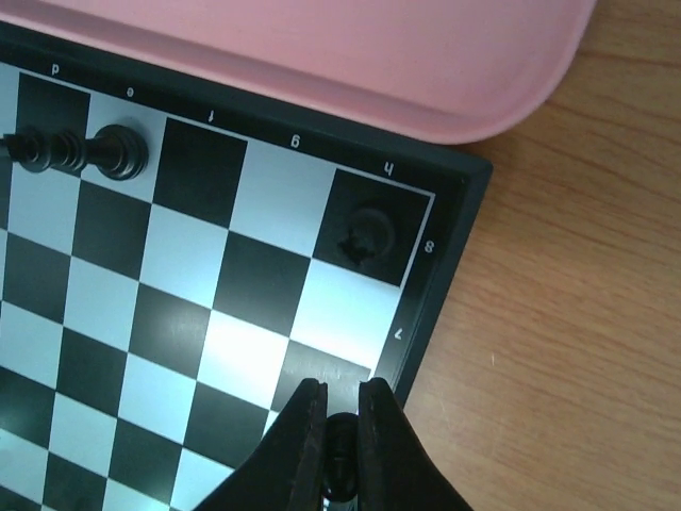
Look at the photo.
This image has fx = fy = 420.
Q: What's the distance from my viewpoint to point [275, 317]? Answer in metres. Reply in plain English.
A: Close to 0.151 m.
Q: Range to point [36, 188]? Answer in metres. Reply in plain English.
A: It's roughly 0.162 m from the lens.
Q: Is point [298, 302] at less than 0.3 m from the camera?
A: yes
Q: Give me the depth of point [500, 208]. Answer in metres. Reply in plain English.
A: Somewhere near 0.142 m.
